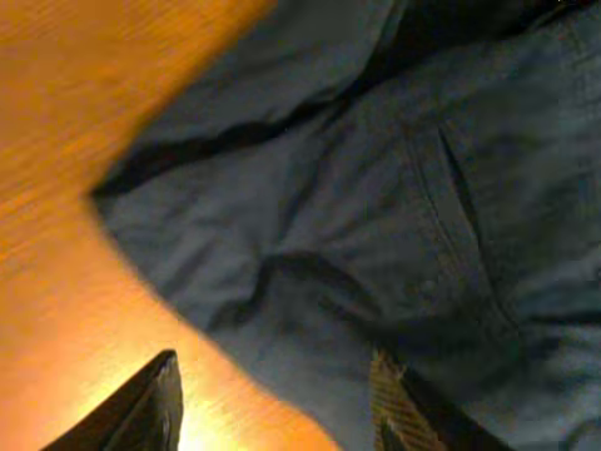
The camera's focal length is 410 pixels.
I'd like to know the distance between the spot at pixel (160, 321) and the blue cloth at (403, 214). Report lengths in mm. Digits only.
147
Could you work out the distance between the spot at pixel (556, 171) and the spot at pixel (253, 264), in mm? Digits only.
177
what is distance of the blue cloth at (403, 214) to the camera
Report lengths in mm. Digits only.
228
For the log: distance between the spot at pixel (395, 67) and the spot at pixel (15, 287), in mm? Digits only.
223
How far away does the spot at pixel (462, 378) sit from the point where this was shot, in mm? Digits only.
250
